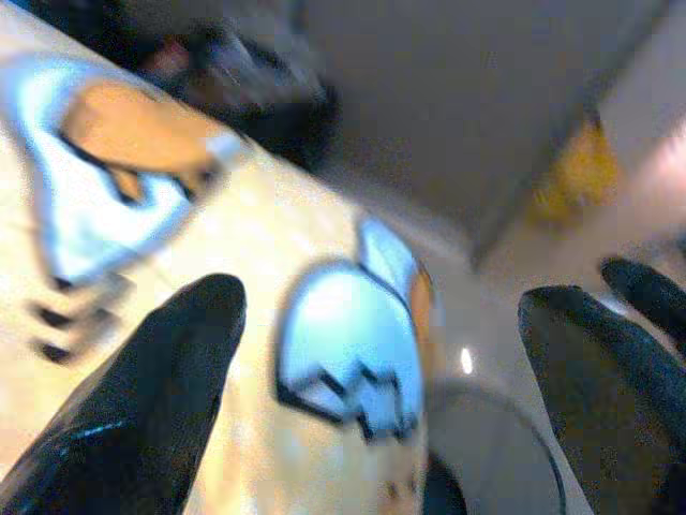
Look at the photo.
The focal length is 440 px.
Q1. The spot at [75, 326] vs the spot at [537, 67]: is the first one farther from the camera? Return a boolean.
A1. False

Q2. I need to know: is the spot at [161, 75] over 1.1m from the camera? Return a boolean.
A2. False

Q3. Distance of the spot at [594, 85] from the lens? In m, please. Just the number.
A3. 0.859

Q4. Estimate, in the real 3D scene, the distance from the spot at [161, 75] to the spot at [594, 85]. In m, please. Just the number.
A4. 0.861

